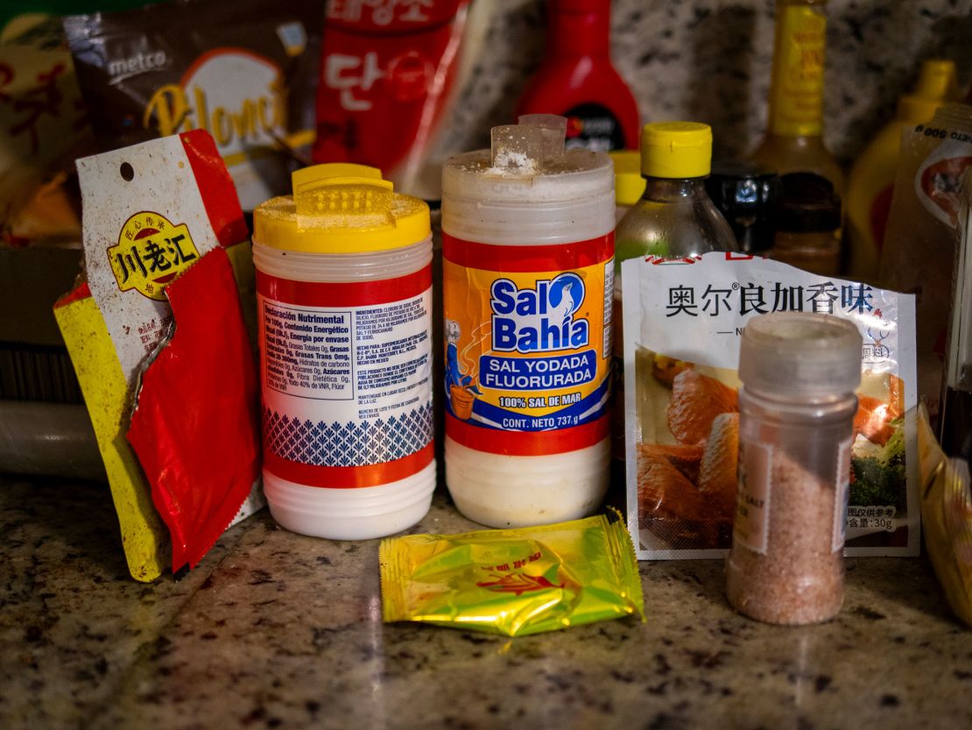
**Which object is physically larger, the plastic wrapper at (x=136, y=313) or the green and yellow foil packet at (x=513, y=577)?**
The plastic wrapper.

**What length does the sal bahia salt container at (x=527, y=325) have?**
~18 centimetres.

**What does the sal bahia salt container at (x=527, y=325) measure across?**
~7 centimetres.

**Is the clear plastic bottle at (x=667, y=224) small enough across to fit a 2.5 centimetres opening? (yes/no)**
No.

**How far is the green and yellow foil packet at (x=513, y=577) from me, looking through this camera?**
~73 centimetres.

